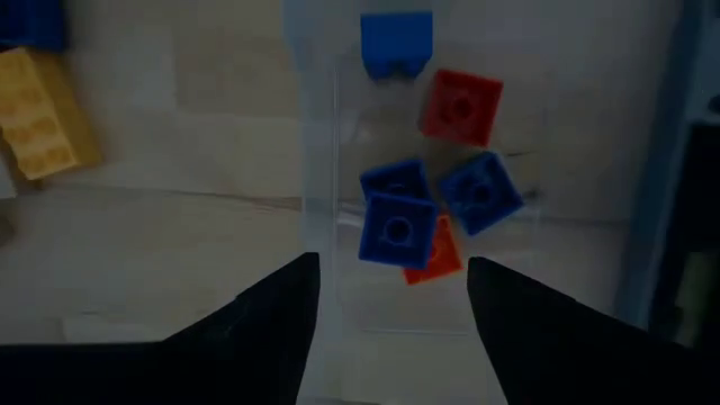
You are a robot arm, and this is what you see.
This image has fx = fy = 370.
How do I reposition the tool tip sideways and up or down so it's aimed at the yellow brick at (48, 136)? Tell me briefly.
About 18.0 cm left and 2.1 cm up.
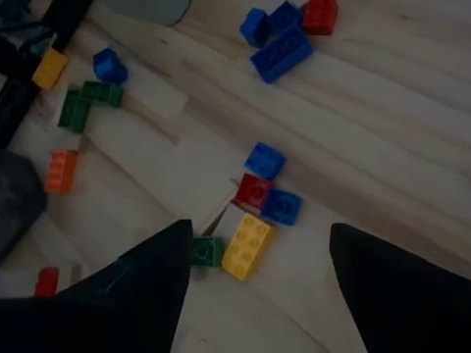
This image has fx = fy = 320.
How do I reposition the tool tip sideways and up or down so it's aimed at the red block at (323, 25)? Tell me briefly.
About 8.6 cm right and 9.0 cm up.
